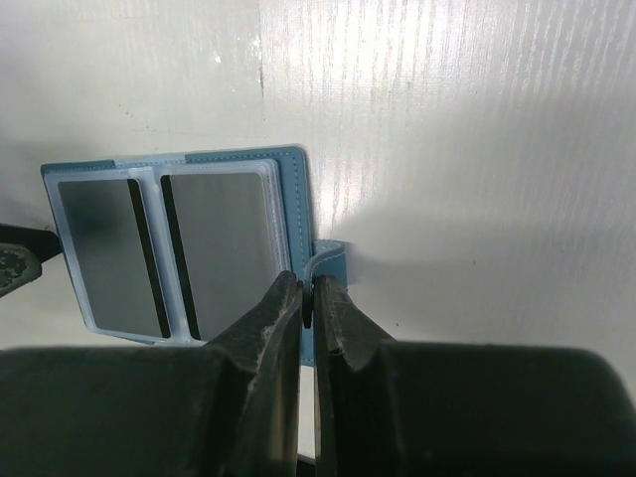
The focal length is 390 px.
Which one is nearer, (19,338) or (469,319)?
(469,319)

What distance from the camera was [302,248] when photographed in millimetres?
171

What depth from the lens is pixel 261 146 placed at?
0.17 m

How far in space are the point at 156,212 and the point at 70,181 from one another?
0.06m

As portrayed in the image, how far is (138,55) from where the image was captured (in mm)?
173

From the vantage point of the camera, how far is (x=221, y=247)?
0.615 feet

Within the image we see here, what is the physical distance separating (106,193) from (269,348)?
162 millimetres

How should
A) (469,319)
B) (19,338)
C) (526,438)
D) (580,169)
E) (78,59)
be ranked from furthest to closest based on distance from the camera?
(19,338), (78,59), (469,319), (580,169), (526,438)

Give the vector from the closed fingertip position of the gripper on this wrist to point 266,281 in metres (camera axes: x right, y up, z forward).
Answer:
(-0.020, -0.003, 0.035)

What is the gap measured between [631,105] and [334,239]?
0.11m

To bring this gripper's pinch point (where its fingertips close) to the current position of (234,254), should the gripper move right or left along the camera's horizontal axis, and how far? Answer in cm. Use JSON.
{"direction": "left", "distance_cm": 3.6}

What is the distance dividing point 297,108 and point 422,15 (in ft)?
0.18

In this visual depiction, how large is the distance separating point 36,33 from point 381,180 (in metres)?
0.18

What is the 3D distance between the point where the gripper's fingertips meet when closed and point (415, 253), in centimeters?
4.4

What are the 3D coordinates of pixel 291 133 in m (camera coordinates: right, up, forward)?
(-0.010, 0.042, 0.159)

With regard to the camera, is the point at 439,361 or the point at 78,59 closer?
the point at 439,361

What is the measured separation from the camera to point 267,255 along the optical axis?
180 millimetres

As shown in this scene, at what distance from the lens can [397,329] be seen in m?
0.17

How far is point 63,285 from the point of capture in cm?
24.0

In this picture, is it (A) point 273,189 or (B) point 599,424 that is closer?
(B) point 599,424

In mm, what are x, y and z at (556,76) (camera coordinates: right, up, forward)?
(77, 51, 122)

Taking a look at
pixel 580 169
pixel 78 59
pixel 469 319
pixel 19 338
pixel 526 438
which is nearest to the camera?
pixel 526 438

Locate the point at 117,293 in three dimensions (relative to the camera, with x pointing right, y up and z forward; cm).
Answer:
(-11.2, -3.3, 22.0)

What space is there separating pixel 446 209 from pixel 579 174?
0.04 meters

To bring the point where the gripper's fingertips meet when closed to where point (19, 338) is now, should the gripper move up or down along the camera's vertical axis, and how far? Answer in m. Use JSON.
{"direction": "down", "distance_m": 0.055}

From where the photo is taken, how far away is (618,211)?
127mm

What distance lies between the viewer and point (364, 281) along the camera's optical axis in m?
0.17
